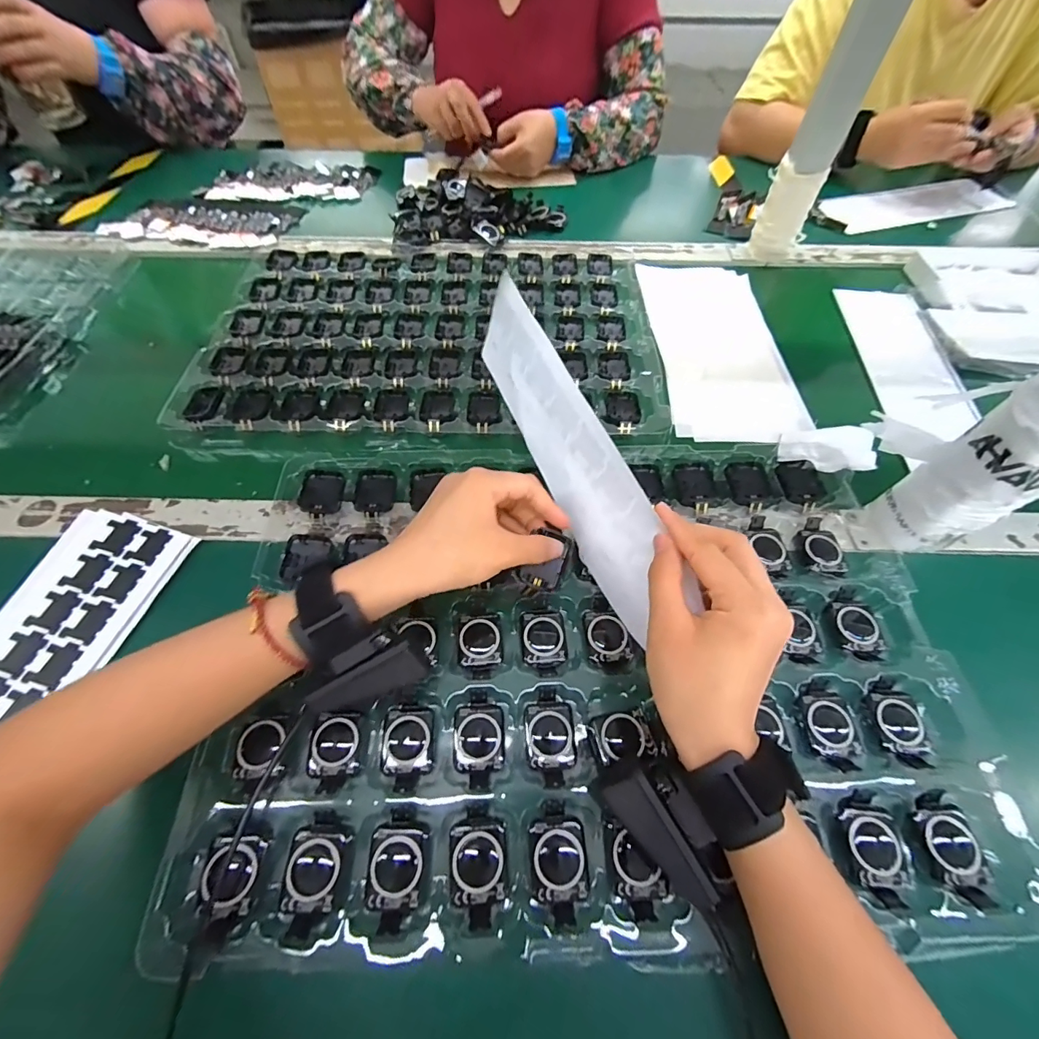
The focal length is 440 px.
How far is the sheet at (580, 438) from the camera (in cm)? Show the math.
Endpoints: (494, 297), (649, 610)
Real size ≈ 25.4 cm
Size in the image = sqrt((649 - 494)^2 + (610 - 297)^2) = 349 px
Depth = focal length * real size / size in the image = 440 * 25.4 / 349 = 32.0 cm
